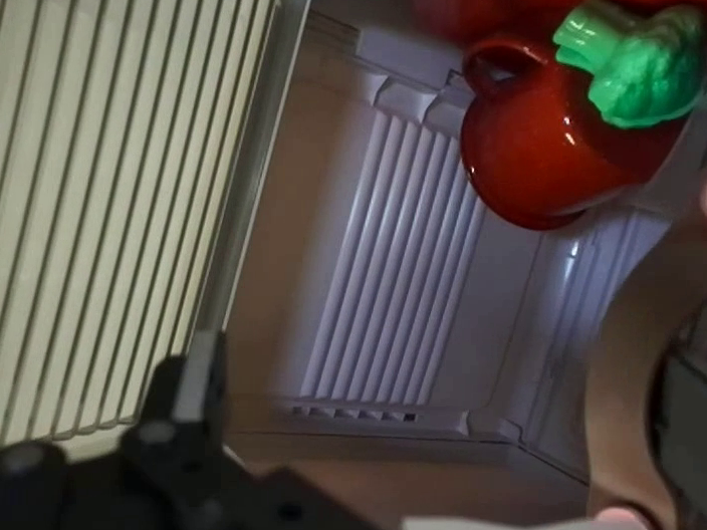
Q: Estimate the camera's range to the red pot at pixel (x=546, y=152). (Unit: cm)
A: 38.2 centimeters
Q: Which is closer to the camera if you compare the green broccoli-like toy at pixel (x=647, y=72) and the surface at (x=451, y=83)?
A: the green broccoli-like toy at pixel (x=647, y=72)
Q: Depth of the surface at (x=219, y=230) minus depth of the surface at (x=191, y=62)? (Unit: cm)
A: 5.5 centimeters
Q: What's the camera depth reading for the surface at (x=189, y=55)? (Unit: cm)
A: 27.8 centimeters
